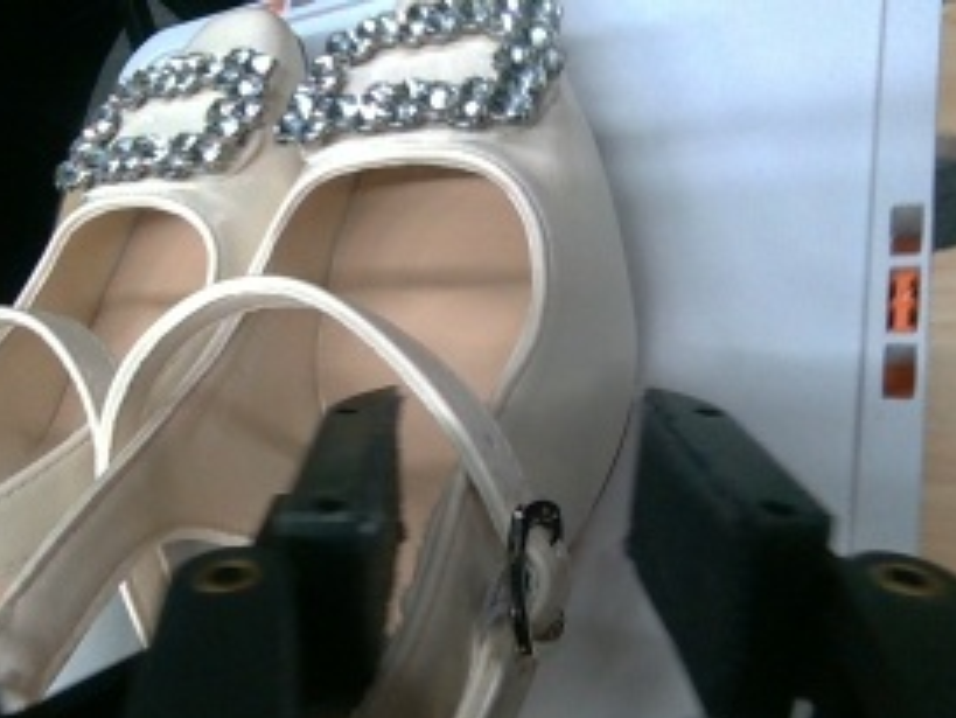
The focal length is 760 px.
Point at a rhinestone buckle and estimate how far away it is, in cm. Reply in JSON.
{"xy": [499, 99], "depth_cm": 14.4}
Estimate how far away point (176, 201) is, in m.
0.17
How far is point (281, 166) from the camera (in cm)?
17.1
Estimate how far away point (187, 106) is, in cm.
17.7
